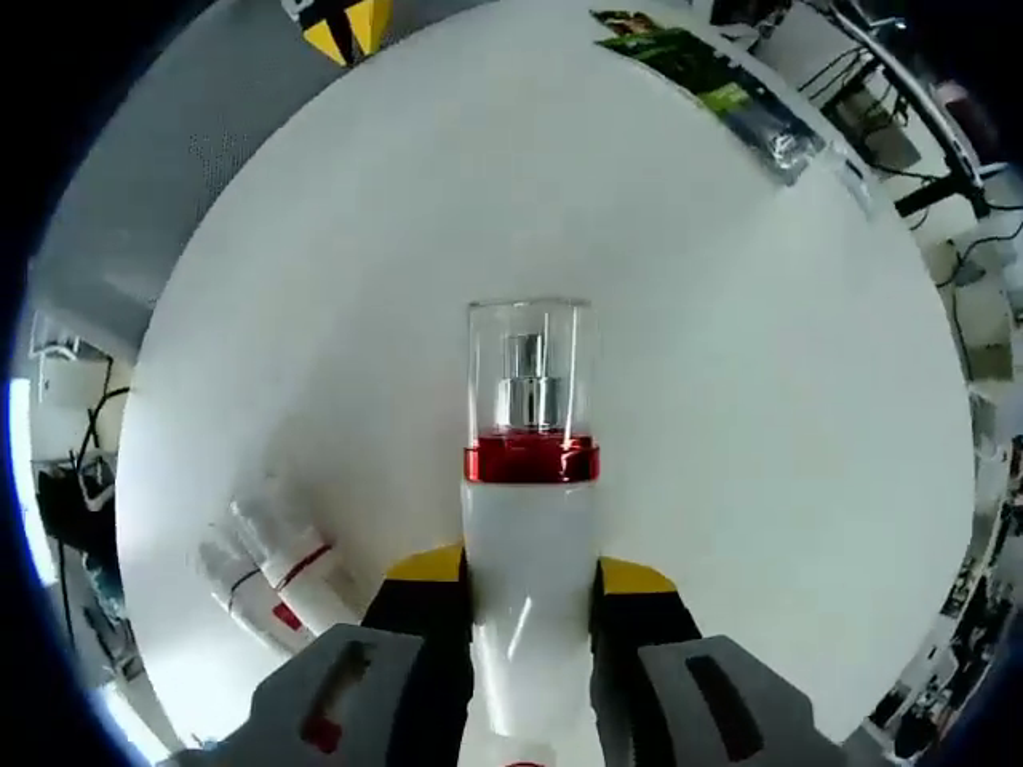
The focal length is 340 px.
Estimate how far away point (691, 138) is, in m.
0.124
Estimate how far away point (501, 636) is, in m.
0.084
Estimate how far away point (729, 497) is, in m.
0.124
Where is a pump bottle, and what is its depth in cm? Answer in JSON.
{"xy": [528, 528], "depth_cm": 8.1}
